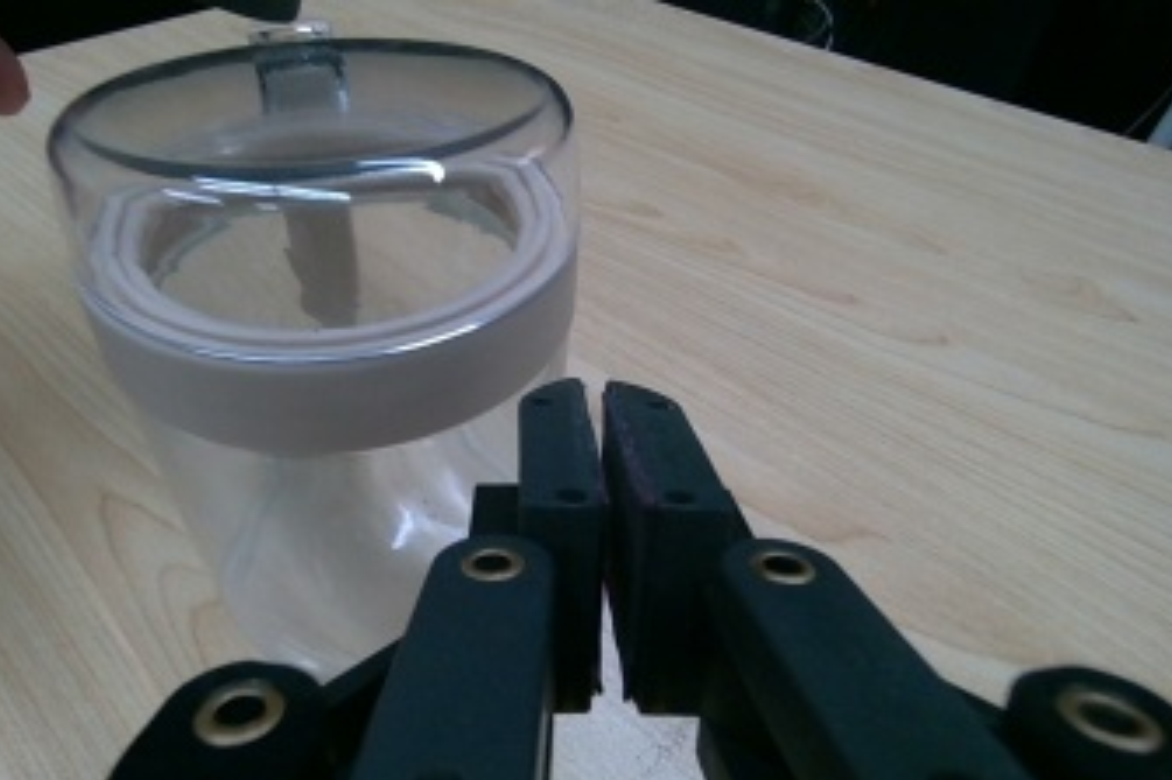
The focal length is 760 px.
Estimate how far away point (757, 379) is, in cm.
23.7
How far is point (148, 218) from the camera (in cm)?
12.4
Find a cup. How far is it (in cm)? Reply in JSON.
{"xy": [302, 337], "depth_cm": 9.9}
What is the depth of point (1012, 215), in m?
0.319
